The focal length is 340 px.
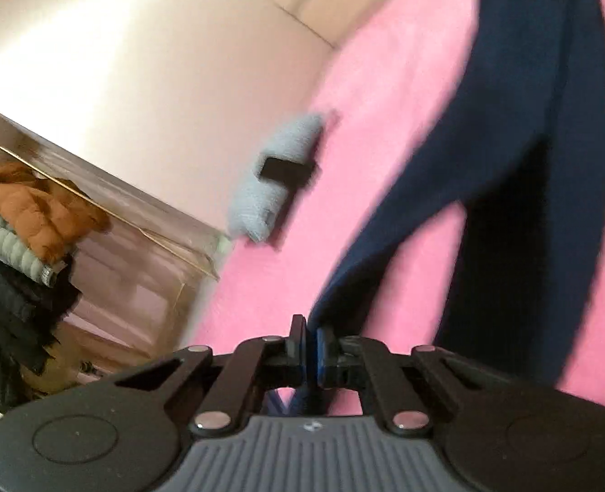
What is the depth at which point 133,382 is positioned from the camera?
80 mm

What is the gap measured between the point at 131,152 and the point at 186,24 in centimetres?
71.7

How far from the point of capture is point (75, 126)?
1313 millimetres

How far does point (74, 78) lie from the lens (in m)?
1.25

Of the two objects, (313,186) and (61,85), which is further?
(61,85)

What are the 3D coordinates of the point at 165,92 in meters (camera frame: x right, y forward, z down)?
(-0.668, 1.460, -0.749)

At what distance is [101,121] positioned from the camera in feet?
4.47

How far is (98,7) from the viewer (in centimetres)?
120.2

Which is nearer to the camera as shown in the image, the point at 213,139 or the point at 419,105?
the point at 419,105

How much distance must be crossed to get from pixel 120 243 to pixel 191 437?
2372mm

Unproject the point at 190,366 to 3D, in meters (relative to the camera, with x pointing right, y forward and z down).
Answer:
(-0.032, 0.089, 0.034)

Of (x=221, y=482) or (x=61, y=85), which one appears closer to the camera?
(x=221, y=482)

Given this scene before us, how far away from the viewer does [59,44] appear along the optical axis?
1.17m

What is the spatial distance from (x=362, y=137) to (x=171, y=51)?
1413mm

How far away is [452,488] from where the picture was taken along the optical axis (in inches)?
1.67

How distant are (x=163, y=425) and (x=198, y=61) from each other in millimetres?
1789

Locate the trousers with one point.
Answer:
(513, 143)

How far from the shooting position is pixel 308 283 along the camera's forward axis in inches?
17.54
